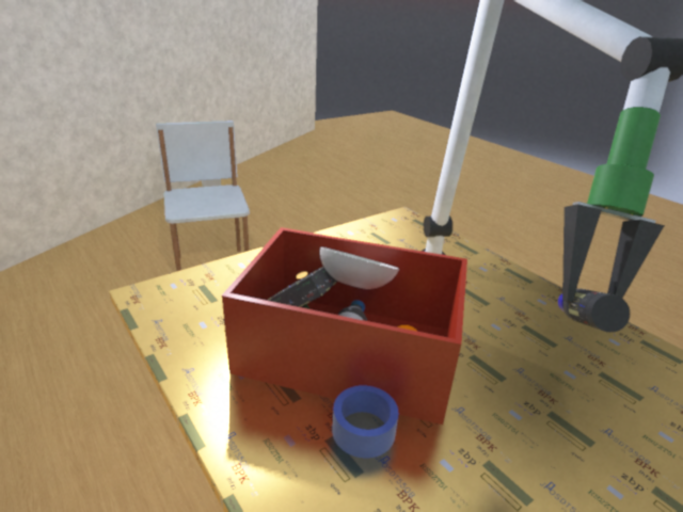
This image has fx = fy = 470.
(1) Estimate how far from the lens the box at pixel x=305, y=289 is. Reply in plain English.
Solution: The distance from the camera to the box at pixel x=305, y=289 is 30.7 inches.
(2) Estimate how far from the lens the bottle at pixel x=597, y=309 is. Reply in plain English.
Solution: The distance from the camera to the bottle at pixel x=597, y=309 is 22.2 inches.
(3) Estimate how far from the lens point x=382, y=372 is. Reply in plain English.
Solution: The distance from the camera to point x=382, y=372 is 29.4 inches.
